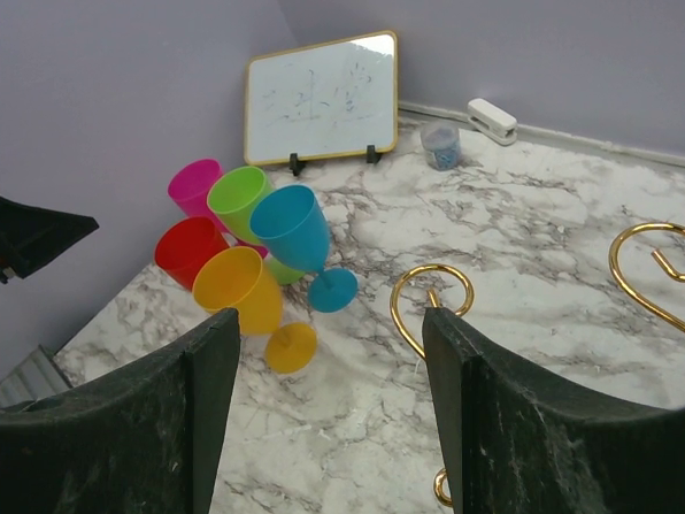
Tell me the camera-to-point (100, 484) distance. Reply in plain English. The depth of point (100, 484) is 6.5 cm.
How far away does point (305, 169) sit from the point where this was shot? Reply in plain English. In camera coordinates, point (305, 169) has a depth of 83.9 cm.
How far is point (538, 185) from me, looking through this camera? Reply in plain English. The camera is separated from point (538, 185) by 63.8 cm.
